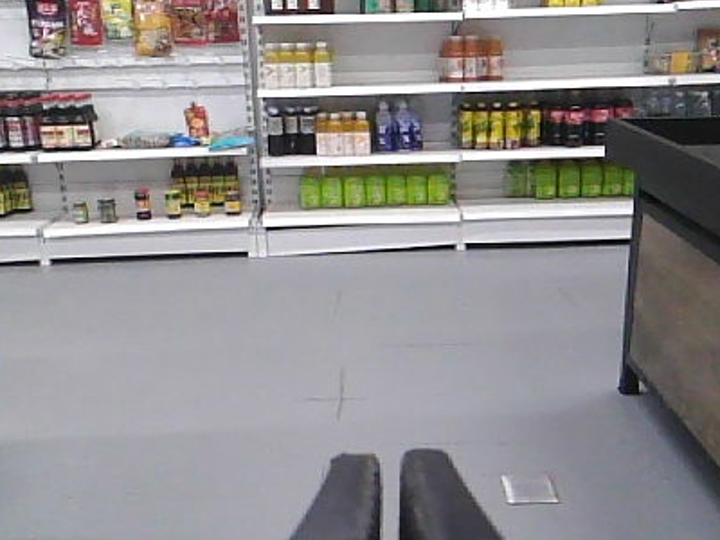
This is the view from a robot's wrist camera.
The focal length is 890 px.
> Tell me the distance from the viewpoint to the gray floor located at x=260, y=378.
Somewhere near 265.1 centimetres.
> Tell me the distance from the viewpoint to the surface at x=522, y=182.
Somewhere near 418.0 centimetres.
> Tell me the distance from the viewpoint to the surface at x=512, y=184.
Somewhere near 418.8 centimetres.
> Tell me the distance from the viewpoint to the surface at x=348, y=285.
Somewhere near 353.0 centimetres.
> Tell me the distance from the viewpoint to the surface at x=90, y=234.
Somewhere near 394.0 centimetres.
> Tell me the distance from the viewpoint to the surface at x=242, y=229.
Somewhere near 395.3 centimetres.
